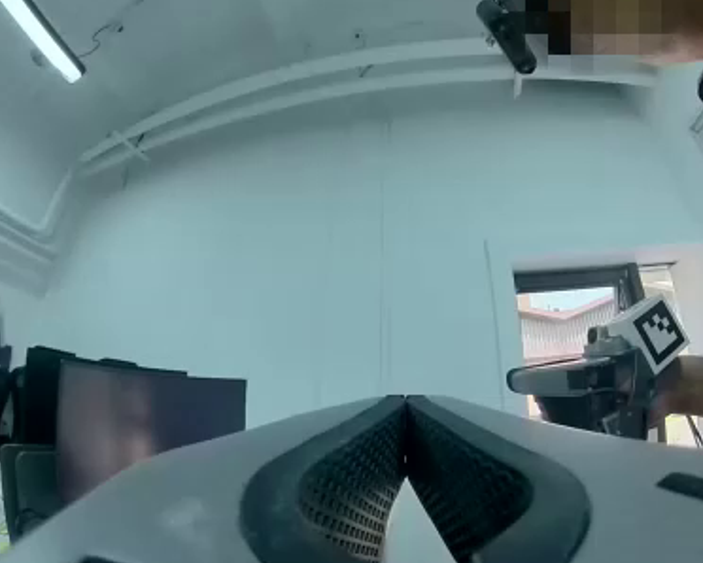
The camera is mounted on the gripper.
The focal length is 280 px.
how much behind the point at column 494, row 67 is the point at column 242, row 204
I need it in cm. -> 64 centimeters
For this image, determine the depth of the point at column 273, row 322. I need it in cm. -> 148 centimeters
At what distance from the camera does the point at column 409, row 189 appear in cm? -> 148 centimeters
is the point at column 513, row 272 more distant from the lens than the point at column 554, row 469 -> yes
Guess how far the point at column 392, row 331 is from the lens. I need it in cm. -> 127 centimeters
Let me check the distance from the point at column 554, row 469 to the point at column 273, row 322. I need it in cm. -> 151 centimeters
